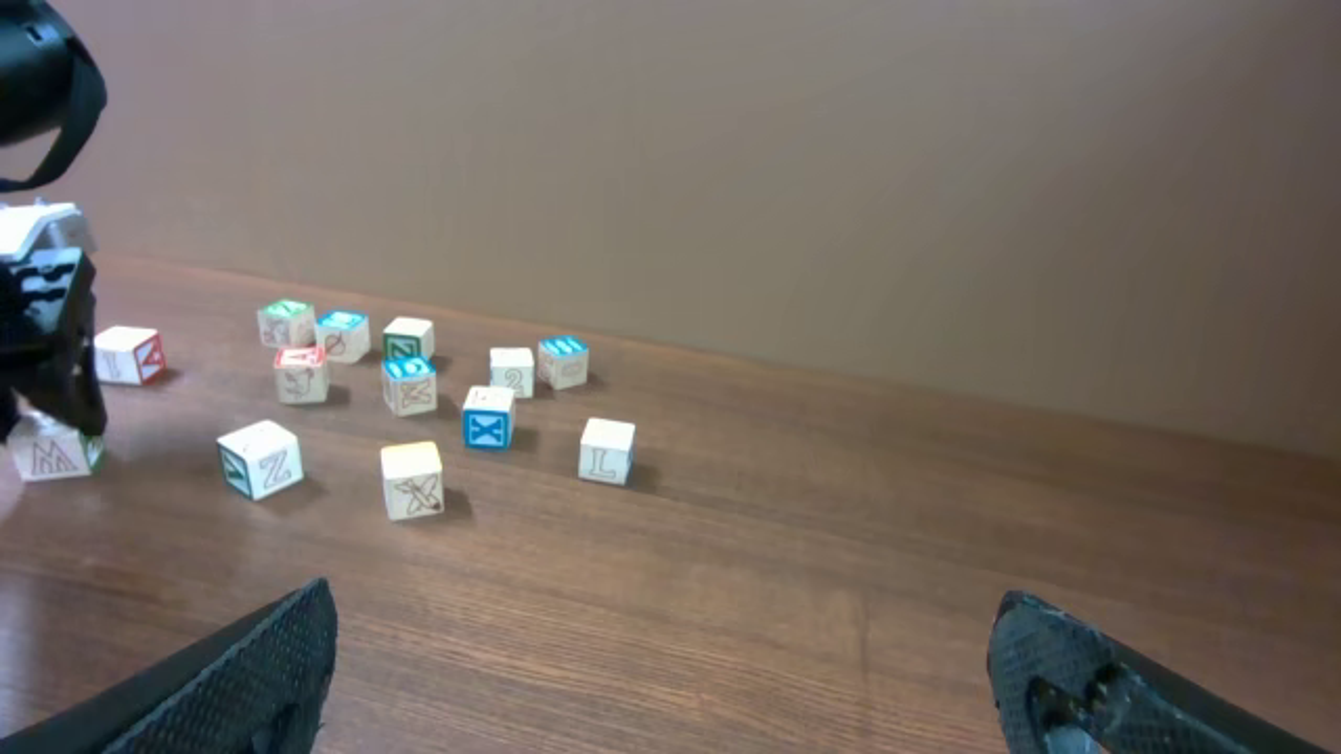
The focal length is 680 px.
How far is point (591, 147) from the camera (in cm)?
57.8
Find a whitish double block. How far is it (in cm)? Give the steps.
Pixel: (258, 449)
Opposite edges: (225, 474), (298, 444)
Size in pixels = sqrt((298 - 225)**2 + (474 - 444)**2) = 79 px
Real size ~ 4.2 cm
Distance from the camera = focal length * real size / size in pixels = 680 * 4.2 / 79 = 36.2 cm
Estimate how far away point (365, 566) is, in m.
0.341
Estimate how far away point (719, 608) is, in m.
0.346
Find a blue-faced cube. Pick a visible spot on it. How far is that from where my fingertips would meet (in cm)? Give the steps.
Where the fingertips would meet: pixel (662, 624), depth ~ 9.5 cm
Blue-faced cube: pixel (487, 411), depth ~ 44.2 cm
Ahead = object depth - fingertip depth = 44.2 - 9.5 = 34.7 cm
Right of the fingertips ~ -11.5 cm
Down from the fingertips ~ -1.1 cm
Total distance = sqrt(ahead**2 + right**2 + down**2) = sqrt(34.7**2 + (-11.5)**2 + (-1.1)**2) = 36.6 cm
